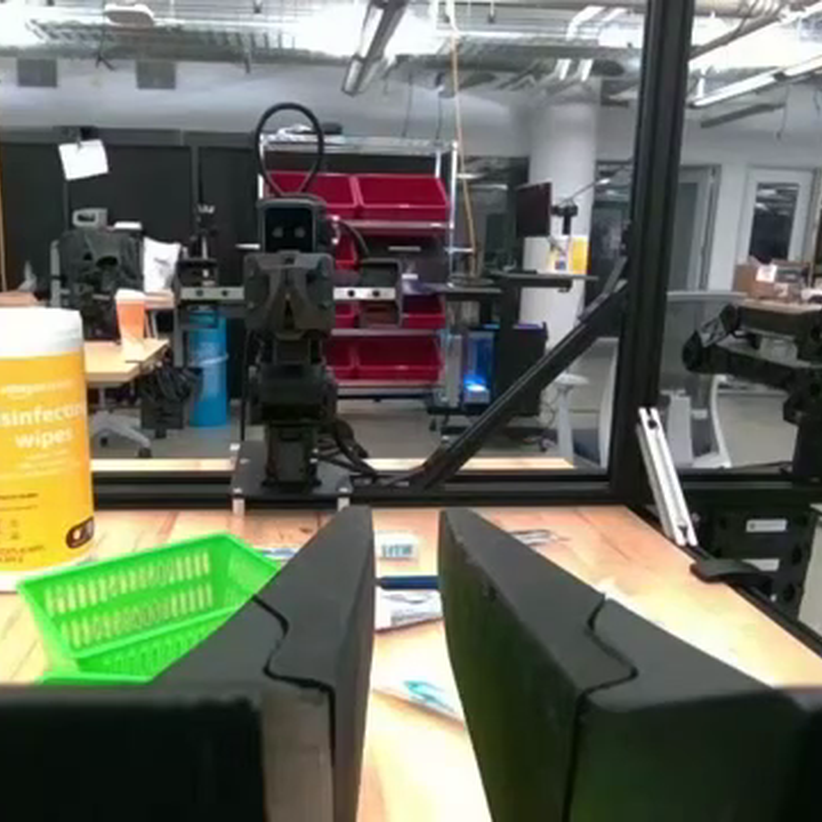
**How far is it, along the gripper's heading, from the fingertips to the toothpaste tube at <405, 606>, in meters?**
0.364 m.

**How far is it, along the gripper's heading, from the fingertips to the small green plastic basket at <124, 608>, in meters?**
0.307 m.

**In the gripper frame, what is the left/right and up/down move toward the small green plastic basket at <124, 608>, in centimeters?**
Left by 15.1 cm, down by 22.2 cm.

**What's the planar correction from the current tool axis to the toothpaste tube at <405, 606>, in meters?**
Right by 0.035 m, down by 0.258 m.

